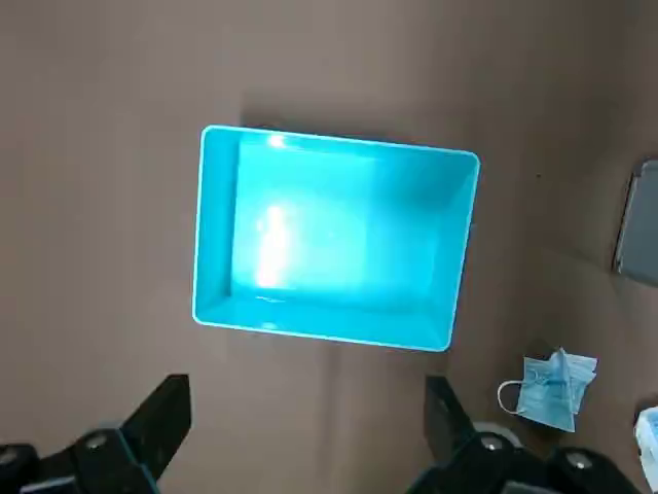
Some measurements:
Operator: Is the blue box at (332,237) at a distance of less than 8.8 inches from the tips of the gripper fingers? (Y/N)
Robot: N
